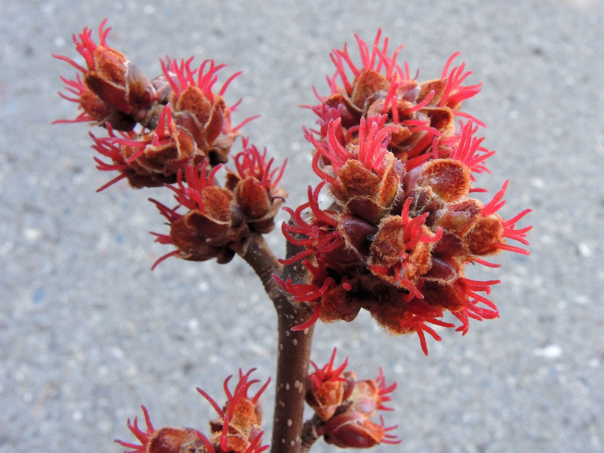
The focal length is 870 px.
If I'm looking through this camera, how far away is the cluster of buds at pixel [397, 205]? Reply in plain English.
The scene depth at the cluster of buds at pixel [397, 205] is 7.3 cm.
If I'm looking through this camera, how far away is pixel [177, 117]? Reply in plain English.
The scene depth at pixel [177, 117] is 8.9 cm.
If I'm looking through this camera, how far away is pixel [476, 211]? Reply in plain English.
The scene depth at pixel [476, 211] is 7.1 cm.
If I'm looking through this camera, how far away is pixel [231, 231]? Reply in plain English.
The scene depth at pixel [231, 231] is 8.9 cm.
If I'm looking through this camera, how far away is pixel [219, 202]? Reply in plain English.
The scene depth at pixel [219, 202] is 8.7 cm.
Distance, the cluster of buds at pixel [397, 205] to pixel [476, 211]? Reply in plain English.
Measured point to point, the cluster of buds at pixel [397, 205] and pixel [476, 211] are 0.7 cm apart.
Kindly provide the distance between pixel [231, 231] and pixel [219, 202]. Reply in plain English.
Pixel [219, 202] lies at a distance from pixel [231, 231] of about 0.4 cm.
